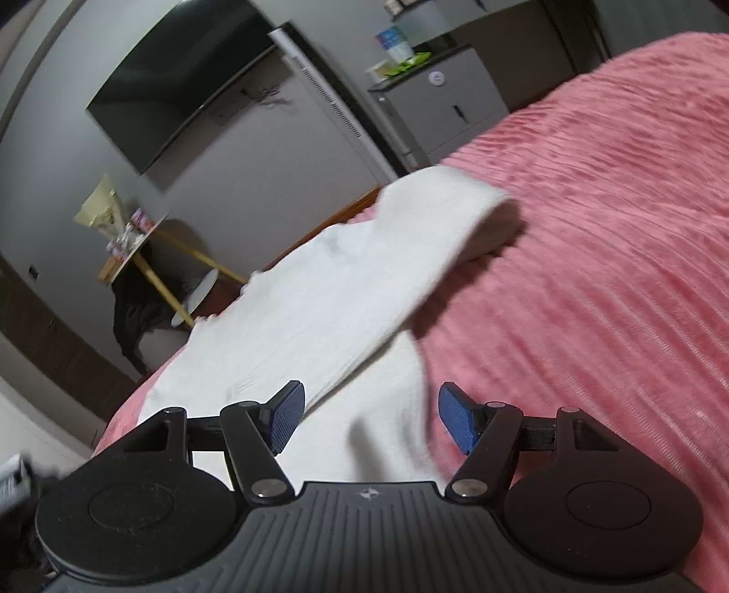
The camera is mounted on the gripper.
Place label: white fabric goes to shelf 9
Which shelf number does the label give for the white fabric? The label gives shelf 9.
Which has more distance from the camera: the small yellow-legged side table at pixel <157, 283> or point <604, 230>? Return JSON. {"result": "small yellow-legged side table at pixel <157, 283>"}
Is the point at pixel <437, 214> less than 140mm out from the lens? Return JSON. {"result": false}
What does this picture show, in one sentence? A black gripper with blue pads is held over a white garment or cloth lying on a ribbed pink bedspread.
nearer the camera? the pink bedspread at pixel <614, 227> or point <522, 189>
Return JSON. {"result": "pink bedspread at pixel <614, 227>"}
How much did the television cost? The photo can't tell that.
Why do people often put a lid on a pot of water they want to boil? A lid keeps heat in, so the water boils sooner.
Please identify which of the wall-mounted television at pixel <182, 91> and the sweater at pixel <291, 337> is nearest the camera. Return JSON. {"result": "sweater"}
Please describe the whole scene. A partly folded white piece of fabric lies on a pink ribbed bedspread, with a black two-fingered gripper in front of it. Behind the bed, a dark screen hangs on a grey wall, near a small table with yellowish legs and a grey cabinet with things on top. The view is tilted, so the room appears to lean.
